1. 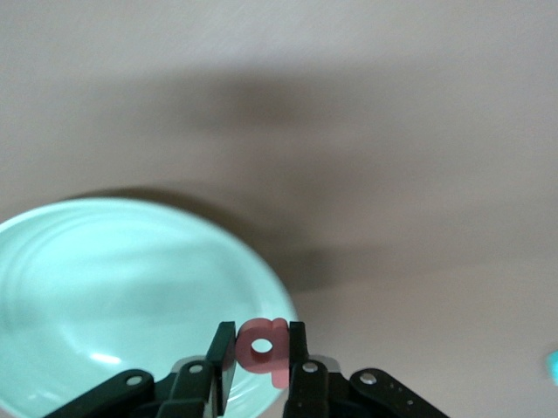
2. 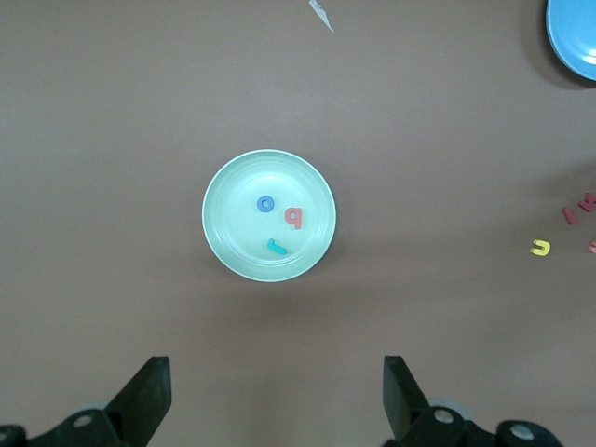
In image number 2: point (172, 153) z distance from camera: 54.0 centimetres
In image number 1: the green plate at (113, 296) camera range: 20.8 centimetres
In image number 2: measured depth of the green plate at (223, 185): 53.4 centimetres
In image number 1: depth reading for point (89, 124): 17.2 centimetres
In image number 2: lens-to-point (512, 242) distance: 56.6 centimetres
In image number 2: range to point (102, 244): 56.2 centimetres
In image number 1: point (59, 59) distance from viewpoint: 16.0 centimetres
